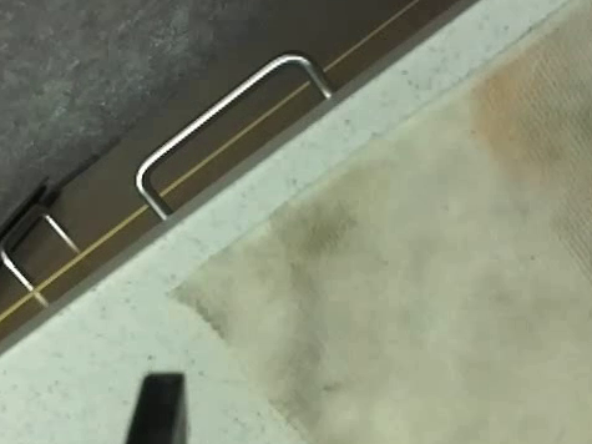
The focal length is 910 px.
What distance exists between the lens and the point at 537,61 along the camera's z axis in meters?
0.330

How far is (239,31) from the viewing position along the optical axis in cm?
120.4

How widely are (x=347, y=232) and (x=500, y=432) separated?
0.108m

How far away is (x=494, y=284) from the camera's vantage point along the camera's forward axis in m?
0.355

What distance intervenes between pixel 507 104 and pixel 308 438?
0.155 m

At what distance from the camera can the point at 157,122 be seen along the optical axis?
1.242 metres

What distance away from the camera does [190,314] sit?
36.0 cm

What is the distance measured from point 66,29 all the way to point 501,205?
969mm

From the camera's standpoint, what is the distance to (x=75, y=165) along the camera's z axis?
1266mm

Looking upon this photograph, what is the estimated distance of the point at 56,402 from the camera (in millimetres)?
371

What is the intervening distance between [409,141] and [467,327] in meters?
0.079

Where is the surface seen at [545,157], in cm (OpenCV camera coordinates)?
(9.0, -2.3, 34.0)

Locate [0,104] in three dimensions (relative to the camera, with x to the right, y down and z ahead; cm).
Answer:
(-40.2, -15.9, 123.5)

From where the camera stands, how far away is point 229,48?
1212 millimetres

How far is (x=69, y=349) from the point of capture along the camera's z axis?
1.195 feet

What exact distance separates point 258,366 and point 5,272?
1.651 ft

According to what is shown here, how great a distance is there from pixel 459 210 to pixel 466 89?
4.5 cm

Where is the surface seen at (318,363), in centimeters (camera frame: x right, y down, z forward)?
(0.9, 5.7, 36.6)
